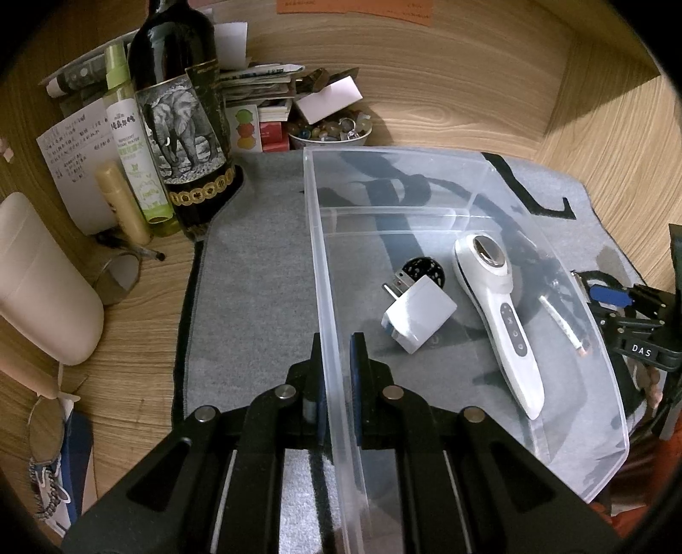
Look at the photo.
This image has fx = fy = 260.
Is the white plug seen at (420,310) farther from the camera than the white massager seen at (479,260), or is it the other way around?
the white massager

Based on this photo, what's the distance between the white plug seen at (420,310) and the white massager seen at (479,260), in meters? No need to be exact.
0.07m

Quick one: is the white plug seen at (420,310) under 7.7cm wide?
yes

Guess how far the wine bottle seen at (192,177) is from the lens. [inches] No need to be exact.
7in

